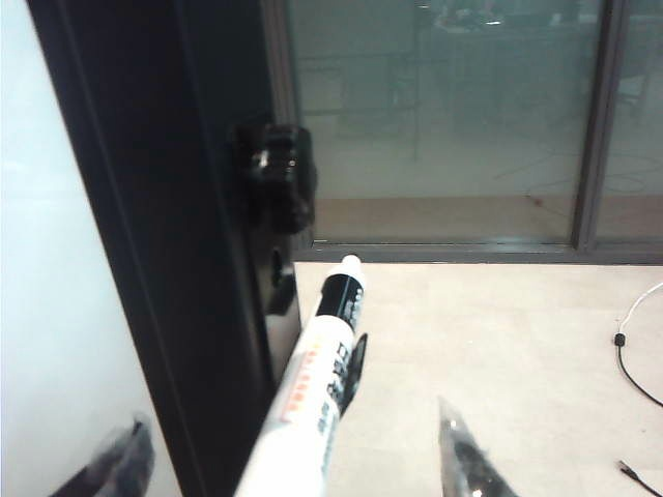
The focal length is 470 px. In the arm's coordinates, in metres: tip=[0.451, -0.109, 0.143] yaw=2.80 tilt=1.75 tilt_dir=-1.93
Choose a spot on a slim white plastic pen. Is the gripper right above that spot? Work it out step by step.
Slim white plastic pen: at (312, 404)
Spot straight below the gripper: (293, 430)
Gap right in the image: about 0.004 m
Gap up in the image: about 0.003 m
Image right, in the arm's axes = (cos(yaw), sin(yaw)) = (cos(2.80), sin(2.80)) = (-0.942, 0.335)
Image up, in the arm's axes = (-sin(yaw), cos(yaw)) = (-0.335, -0.942)
Move = gap right * image right + gap up * image up = 0.004 * (-0.942, 0.335) + 0.003 * (-0.335, -0.942) = (-0.005, -0.001) m
New position = tip + move = (0.451, -0.109) + (-0.005, -0.001) = (0.446, -0.110) m
Length of the move = sqrt((-0.005)^2 + (-0.001)^2) = 0.005 m
Lined up (within 0.02 m)? 0.005 < 0.02, so yes
